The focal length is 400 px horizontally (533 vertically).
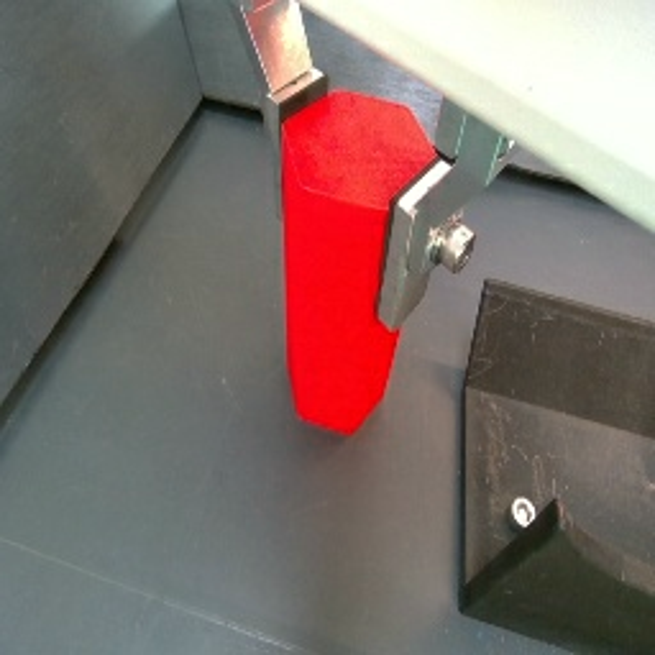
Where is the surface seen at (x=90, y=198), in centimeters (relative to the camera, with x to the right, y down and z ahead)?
(-13.1, -5.7, 22.7)

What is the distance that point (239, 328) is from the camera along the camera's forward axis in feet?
0.707

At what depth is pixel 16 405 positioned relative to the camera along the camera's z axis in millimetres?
187

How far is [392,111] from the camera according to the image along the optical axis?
144 millimetres

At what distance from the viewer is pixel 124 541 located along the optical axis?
0.532 ft

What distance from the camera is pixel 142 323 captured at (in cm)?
21.4

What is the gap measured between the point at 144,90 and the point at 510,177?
262 millimetres

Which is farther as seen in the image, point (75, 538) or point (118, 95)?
point (118, 95)

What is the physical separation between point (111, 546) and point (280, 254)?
0.466 feet

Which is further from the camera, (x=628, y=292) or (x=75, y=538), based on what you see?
(x=628, y=292)

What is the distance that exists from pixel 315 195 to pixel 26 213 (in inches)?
6.60

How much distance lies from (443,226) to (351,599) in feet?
0.367

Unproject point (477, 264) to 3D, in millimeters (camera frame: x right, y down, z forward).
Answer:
(98, -31, 248)

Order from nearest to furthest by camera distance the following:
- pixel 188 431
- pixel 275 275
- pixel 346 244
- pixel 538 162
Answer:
pixel 346 244 < pixel 188 431 < pixel 275 275 < pixel 538 162

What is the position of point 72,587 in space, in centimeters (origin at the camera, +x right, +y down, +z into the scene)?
(-9.5, 7.5, 15.3)

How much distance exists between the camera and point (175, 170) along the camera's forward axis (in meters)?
0.278

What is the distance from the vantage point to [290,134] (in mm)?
133

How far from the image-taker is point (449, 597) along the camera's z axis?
158mm

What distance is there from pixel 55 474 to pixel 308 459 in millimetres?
111

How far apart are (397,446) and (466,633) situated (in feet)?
0.203

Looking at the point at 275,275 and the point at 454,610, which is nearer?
the point at 454,610

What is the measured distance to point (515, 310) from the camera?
0.189 metres

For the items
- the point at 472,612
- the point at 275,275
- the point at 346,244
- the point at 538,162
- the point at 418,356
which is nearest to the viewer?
the point at 346,244
